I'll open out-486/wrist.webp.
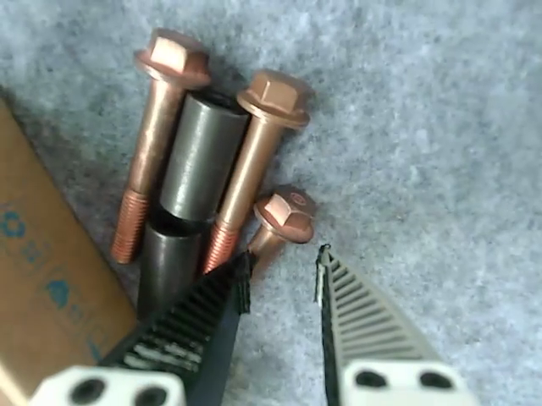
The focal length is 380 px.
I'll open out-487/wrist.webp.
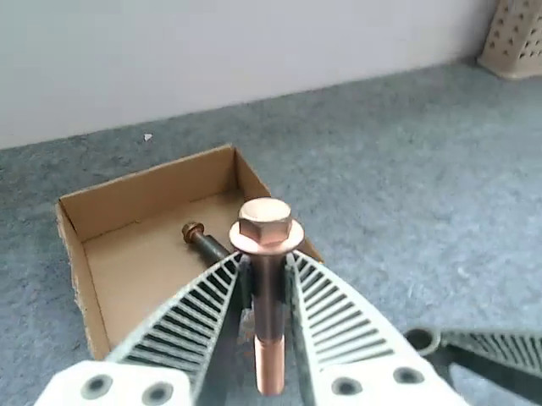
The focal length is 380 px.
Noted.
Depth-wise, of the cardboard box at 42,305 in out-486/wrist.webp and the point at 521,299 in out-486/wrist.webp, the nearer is the cardboard box at 42,305 in out-486/wrist.webp.
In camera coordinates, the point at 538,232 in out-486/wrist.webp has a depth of 126 millimeters.
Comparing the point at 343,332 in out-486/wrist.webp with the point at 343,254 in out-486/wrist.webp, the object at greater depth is the point at 343,254 in out-486/wrist.webp.
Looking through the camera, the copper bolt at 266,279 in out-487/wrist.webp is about 120 millimeters away.
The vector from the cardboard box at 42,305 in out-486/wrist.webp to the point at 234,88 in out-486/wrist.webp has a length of 79 millimeters.
